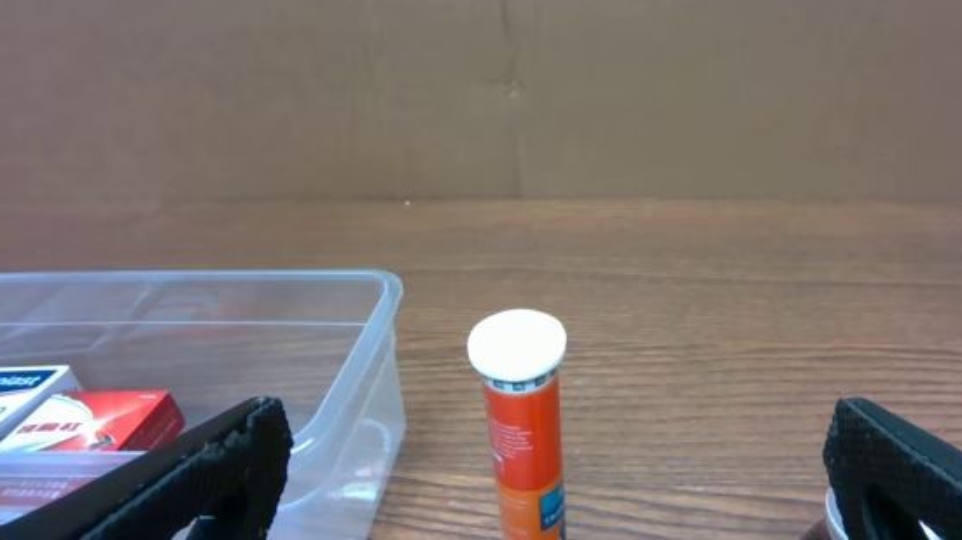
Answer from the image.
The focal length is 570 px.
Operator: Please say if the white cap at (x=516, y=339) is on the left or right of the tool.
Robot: Left
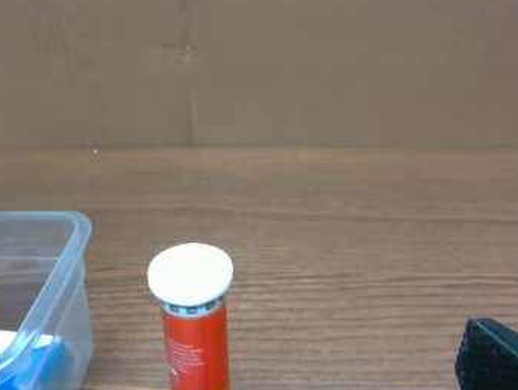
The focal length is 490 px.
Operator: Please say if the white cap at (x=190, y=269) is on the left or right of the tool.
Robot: Left
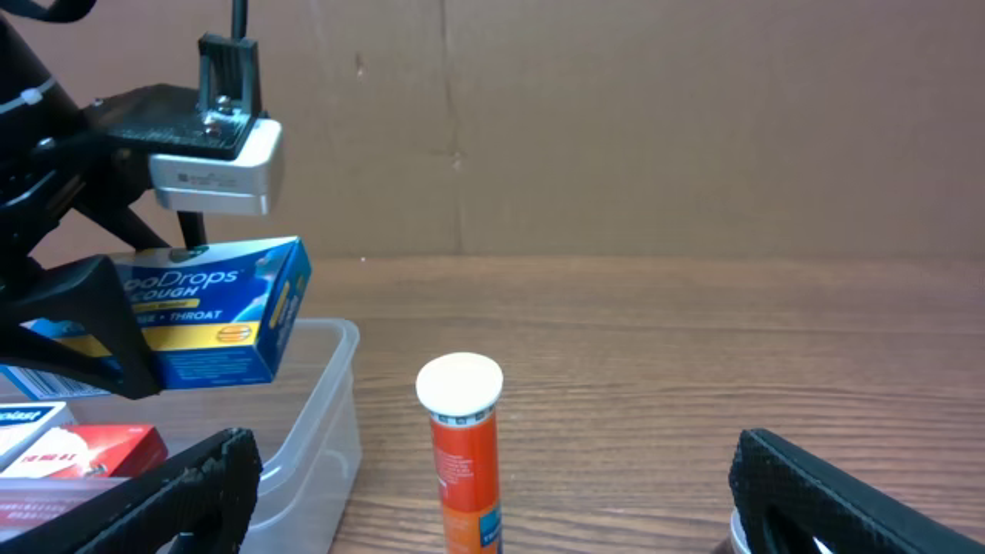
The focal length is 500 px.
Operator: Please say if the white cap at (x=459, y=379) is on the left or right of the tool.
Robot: Left
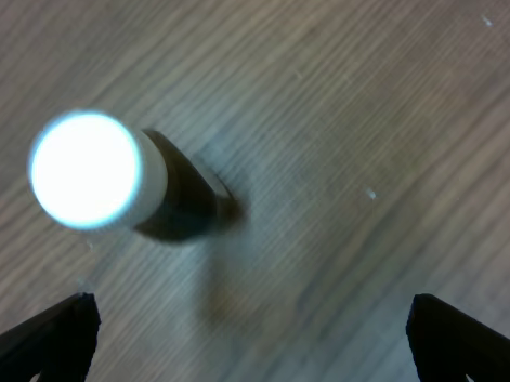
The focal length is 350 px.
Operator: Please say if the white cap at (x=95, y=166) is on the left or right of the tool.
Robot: Left
